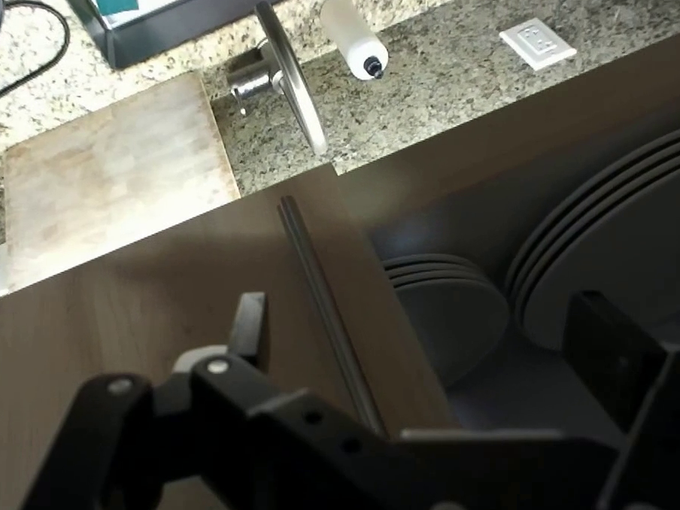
Query: If you measured from the camera, would the pale board at (119, 185) or the stacked plates at (654, 237) be closer?
Result: stacked plates
Query: Let me check the distance from the stacked plates at (654, 237) to the matching door at (60, 328). I need it in centimeters. Just the number.
Result: 47.8
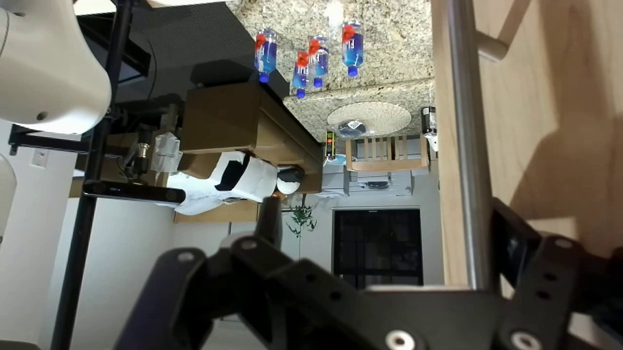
Query: If you measured from the camera, would the point at (407, 201) or the point at (238, 191) be closer?
Result: point at (238, 191)
Query: Let me check the distance from the point at (407, 201) to the point at (262, 232). I need it in centimeters. Just the number.
Result: 500.9
